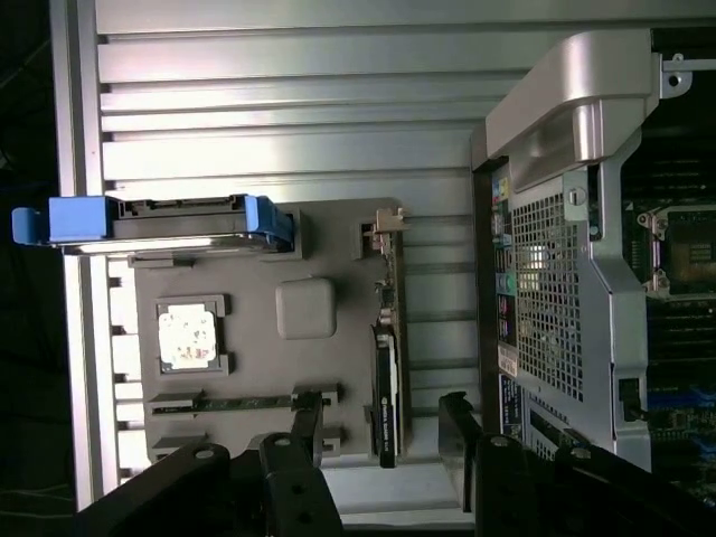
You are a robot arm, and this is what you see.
What is the depth value of pixel (184, 177), in centimeters? Leave out the unit. 36.2
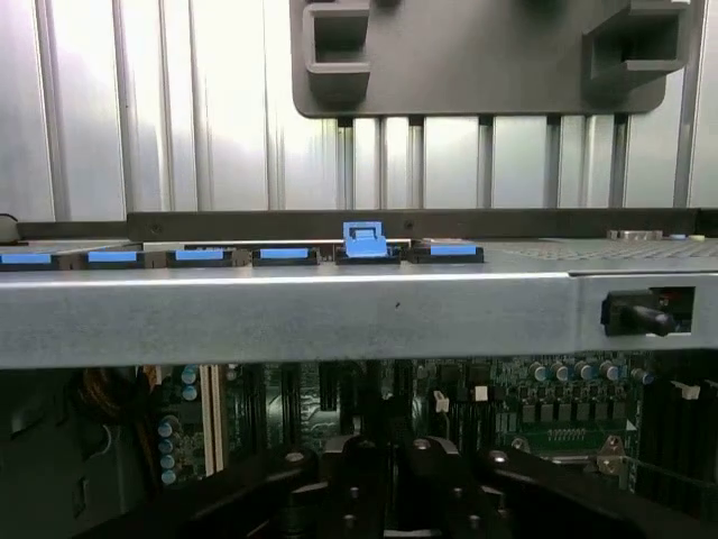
What is the depth value of pixel (106, 193), in centimeters? Leave out the unit. 24.3
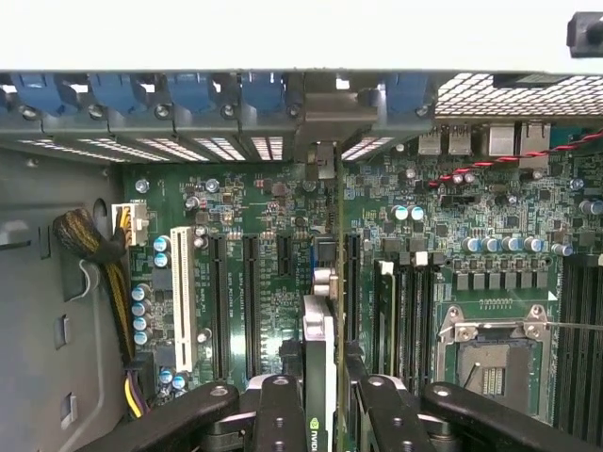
What is the depth value of pixel (529, 190), in centimeters? Leave out the unit. 23.3
